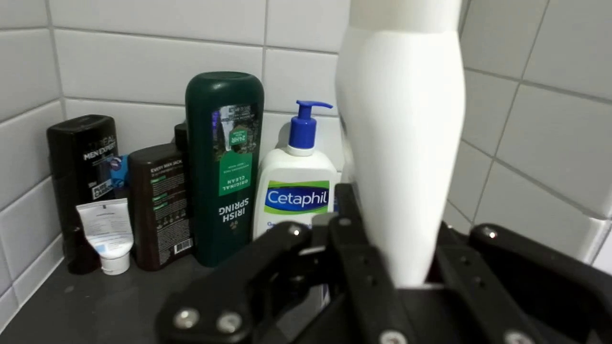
Picture this frame reflected across its horizontal center line. On which side of the white Cetaphil bottle near [296, 186], left or right, does the brown bottle near [159, 215] land?
left
If the white Cetaphil bottle near [296, 186] were shoved straight away from the black bottle near [79, 190], which way would it slide in the camera's view, left or right?
right
Which horizontal direction in the camera image points from the white tube toward the green bottle near [226, 162]: right or left?
right
For the slowest grab of the white tube, should the gripper parked at the right or left edge of the picture be used?
right
